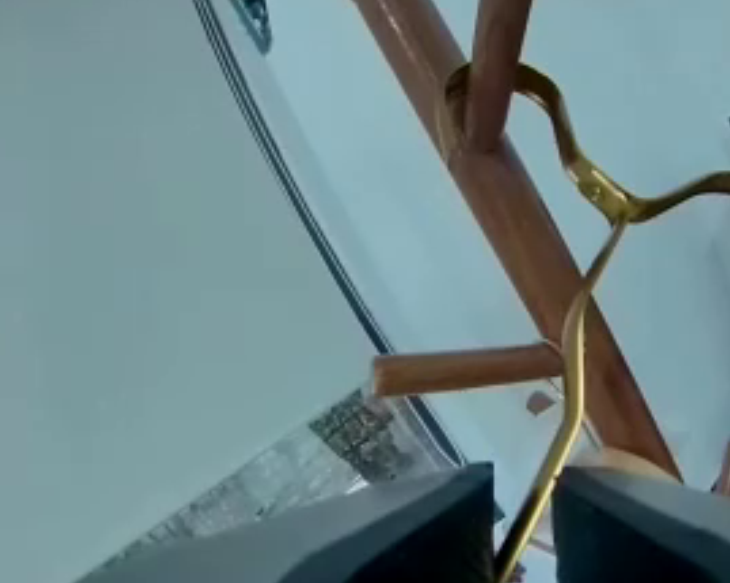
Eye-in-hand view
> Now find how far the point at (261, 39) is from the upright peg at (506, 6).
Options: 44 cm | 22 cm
22 cm
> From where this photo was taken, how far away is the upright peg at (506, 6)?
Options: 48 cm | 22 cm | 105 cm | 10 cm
10 cm
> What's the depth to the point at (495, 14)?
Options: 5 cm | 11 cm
11 cm
